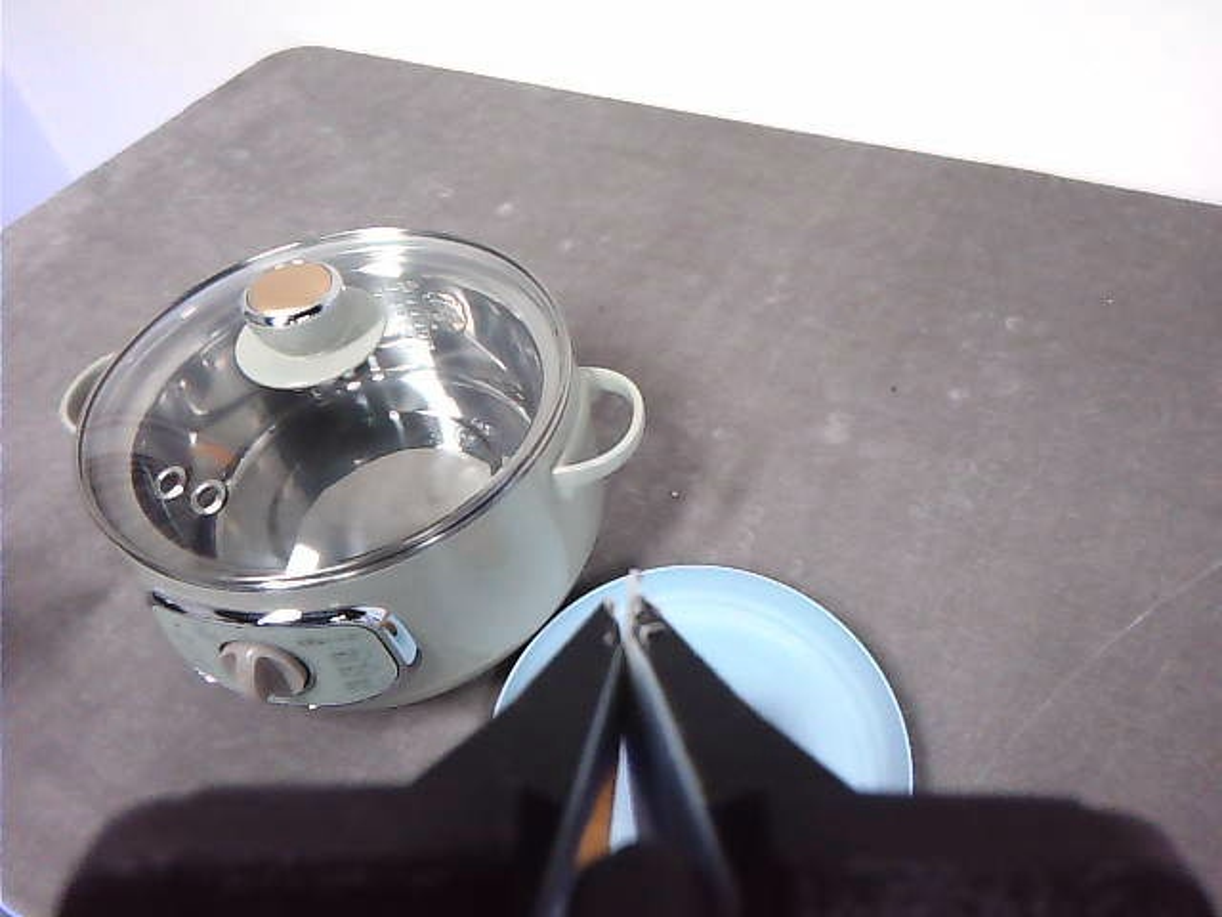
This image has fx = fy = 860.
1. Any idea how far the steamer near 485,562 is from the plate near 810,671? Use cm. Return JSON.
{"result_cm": 17.8}
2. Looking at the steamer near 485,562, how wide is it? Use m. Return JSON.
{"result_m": 0.242}
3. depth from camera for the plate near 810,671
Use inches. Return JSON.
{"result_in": 17.5}
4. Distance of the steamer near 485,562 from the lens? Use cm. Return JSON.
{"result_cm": 39.8}
